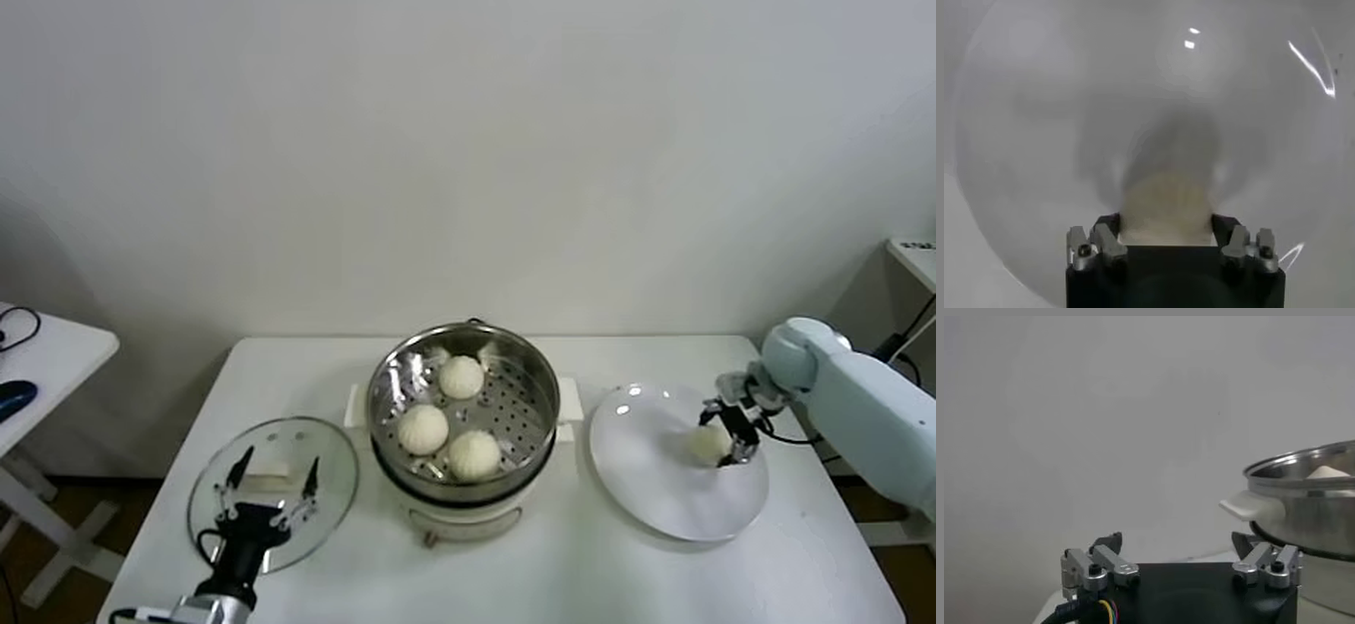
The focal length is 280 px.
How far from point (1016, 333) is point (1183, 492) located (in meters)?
0.505

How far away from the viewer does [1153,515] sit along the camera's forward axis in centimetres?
64.8

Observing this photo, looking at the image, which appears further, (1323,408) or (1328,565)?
(1323,408)

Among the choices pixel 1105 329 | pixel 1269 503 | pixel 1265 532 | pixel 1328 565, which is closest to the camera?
pixel 1328 565

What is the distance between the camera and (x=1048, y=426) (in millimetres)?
623

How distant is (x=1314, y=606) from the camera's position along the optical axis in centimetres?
26.9

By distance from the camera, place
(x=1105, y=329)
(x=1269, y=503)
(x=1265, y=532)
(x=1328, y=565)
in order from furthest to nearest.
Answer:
(x=1105, y=329) → (x=1265, y=532) → (x=1269, y=503) → (x=1328, y=565)

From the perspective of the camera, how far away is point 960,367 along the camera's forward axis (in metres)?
0.608

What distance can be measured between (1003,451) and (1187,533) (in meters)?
0.459

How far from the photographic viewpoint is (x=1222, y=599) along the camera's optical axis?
0.136 m

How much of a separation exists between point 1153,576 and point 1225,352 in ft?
1.928

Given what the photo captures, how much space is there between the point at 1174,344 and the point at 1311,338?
32.1cm

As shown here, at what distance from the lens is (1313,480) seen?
240 mm

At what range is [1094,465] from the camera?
2.080 feet

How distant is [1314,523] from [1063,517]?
0.533 metres

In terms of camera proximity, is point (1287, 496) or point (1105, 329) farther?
point (1105, 329)

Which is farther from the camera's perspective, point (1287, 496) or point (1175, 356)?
point (1175, 356)

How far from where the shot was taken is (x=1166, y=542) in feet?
2.144

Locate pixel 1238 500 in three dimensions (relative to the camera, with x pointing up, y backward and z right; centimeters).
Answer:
(-3.7, -32.9, 10.8)

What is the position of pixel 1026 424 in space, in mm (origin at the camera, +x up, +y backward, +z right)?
(101, -622, -271)

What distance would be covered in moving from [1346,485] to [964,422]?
70.5cm

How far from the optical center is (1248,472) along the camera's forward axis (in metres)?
0.390

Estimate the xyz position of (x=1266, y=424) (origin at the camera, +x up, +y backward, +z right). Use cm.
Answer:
(10.6, -63.7, 27.8)
